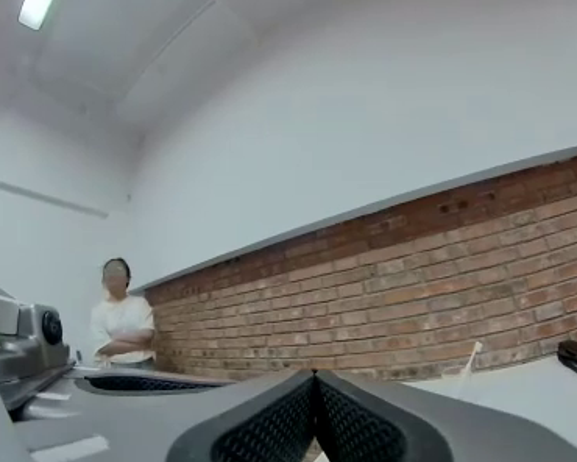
Input: Give me the depth of the white toothbrush at (x=471, y=359).
Output: About 0.45 meters.
Input: Estimate how far from the lens the spot at (x=346, y=275) is.
Output: About 0.94 meters.
Input: Need the farther of the spot at (x=183, y=69) and the spot at (x=390, y=359) from the camera.
Output: The spot at (x=183, y=69).
Input: How far is the spot at (x=315, y=69) from where the picture was taken?
Output: About 1.15 meters.
Input: Where along the depth axis is the spot at (x=144, y=291), counting from the camera?
Output: About 1.85 meters.
Input: What's the z-distance of the spot at (x=156, y=144) from the camera?
Output: About 2.10 meters.
